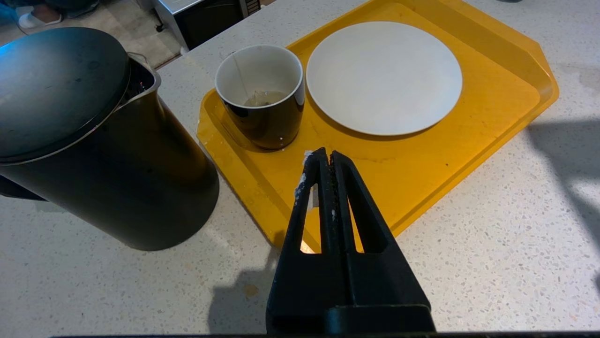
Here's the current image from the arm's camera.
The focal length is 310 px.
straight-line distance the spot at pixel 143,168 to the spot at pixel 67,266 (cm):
18
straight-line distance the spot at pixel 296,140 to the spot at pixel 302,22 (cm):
23
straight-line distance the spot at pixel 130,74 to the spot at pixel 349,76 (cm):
28
